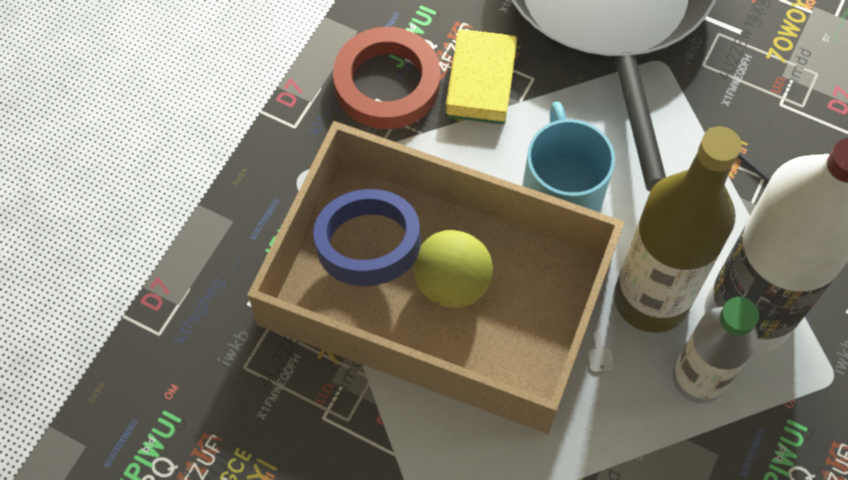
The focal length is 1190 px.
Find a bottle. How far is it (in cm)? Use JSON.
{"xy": [679, 237], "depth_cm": 98.8}
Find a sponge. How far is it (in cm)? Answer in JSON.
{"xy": [481, 77], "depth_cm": 125.9}
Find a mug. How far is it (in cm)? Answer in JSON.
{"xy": [570, 161], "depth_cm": 124.0}
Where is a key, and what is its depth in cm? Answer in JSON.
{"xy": [600, 356], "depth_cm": 114.9}
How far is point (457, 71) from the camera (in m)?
1.262
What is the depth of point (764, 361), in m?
1.150
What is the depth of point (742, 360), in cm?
103.1
